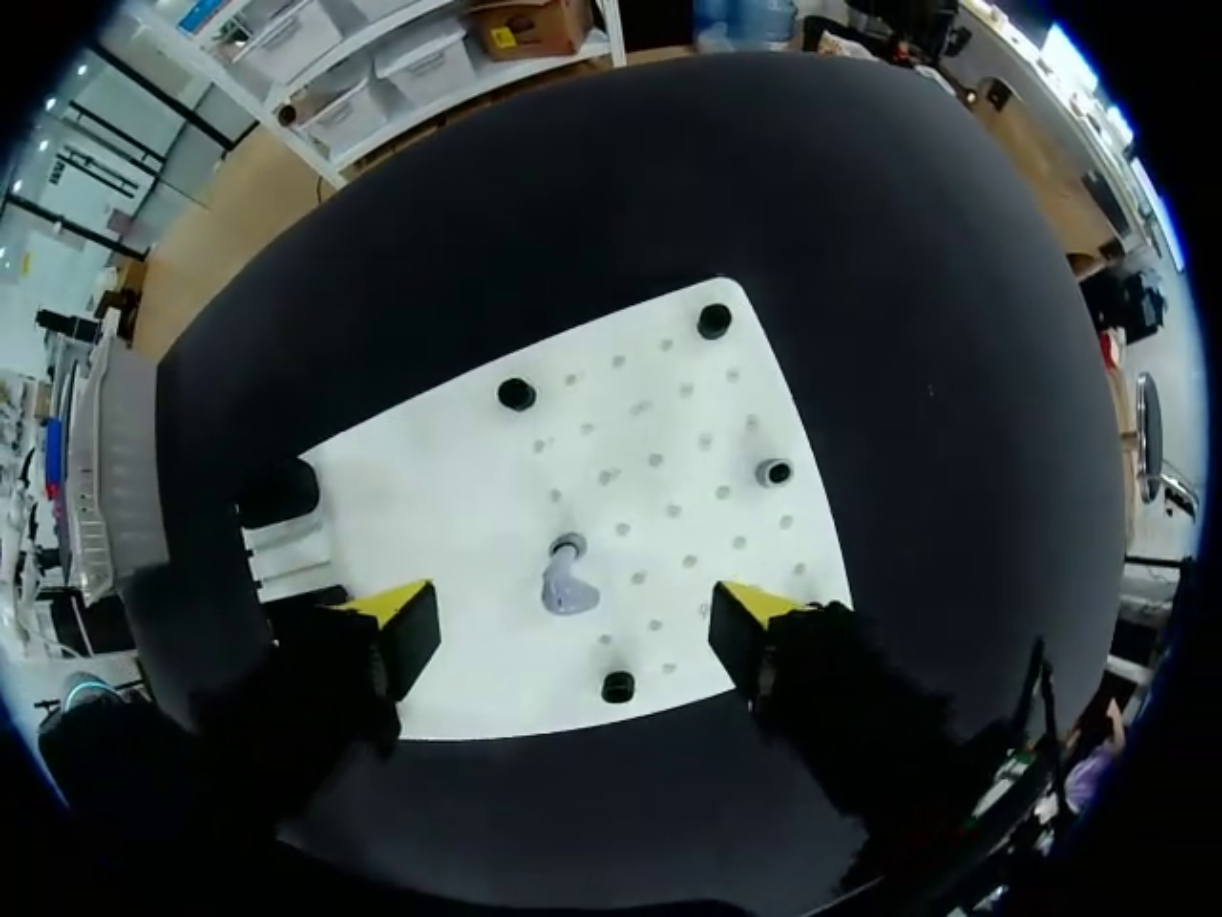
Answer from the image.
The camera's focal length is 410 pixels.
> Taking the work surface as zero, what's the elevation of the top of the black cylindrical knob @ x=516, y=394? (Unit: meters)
approx. 0.017 m
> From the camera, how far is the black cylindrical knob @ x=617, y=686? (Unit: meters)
approx. 0.132 m
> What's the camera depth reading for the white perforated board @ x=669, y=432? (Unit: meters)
approx. 0.147 m
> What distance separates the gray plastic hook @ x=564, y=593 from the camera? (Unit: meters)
approx. 0.117 m
